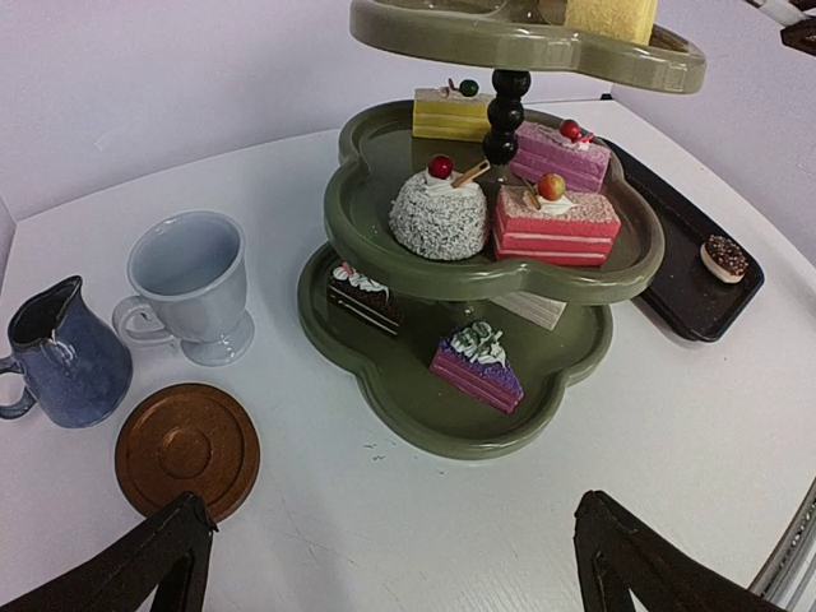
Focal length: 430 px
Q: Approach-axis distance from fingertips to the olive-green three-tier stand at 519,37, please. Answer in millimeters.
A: ~103 mm
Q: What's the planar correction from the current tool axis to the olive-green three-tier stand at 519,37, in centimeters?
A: 4.6 cm to the right and 11.7 cm up
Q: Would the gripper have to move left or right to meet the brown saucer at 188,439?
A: Left
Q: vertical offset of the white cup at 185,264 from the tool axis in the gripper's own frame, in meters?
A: 0.021 m down
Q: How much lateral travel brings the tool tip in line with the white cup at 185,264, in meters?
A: 0.164 m to the left
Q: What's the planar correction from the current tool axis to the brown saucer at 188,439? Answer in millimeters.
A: 148 mm to the left and 120 mm down
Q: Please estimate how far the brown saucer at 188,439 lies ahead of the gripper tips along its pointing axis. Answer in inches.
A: ~5.6 in
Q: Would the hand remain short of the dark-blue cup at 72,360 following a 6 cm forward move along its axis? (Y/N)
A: Y
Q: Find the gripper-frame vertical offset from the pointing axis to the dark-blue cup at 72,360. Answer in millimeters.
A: 58 mm down
